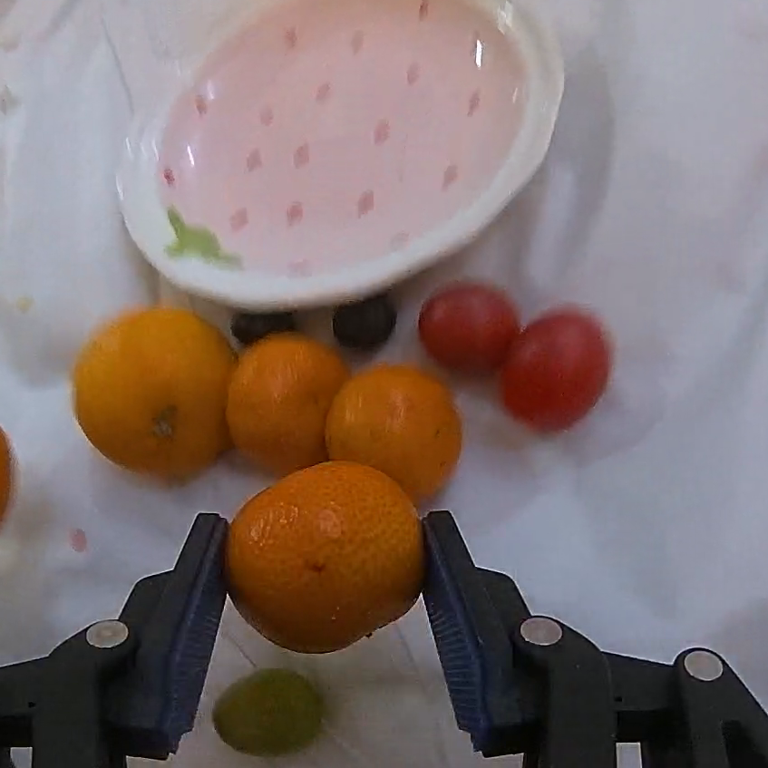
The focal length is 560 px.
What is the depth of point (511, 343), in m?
0.160
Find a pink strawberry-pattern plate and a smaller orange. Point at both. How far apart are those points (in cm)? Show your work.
Pink strawberry-pattern plate: pixel (374, 108), depth ~ 22.4 cm
Smaller orange: pixel (393, 419), depth ~ 15.9 cm
Gap across the image ~ 13.2 cm
Depth gap = 22.4 - 15.9 = 6.5 cm
Total distance = sqrt(gap across the image**2 + depth gap**2) = sqrt(13.2**2 + 6.5**2) = 14.7 cm
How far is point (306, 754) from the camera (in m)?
0.150
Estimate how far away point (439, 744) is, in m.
0.134
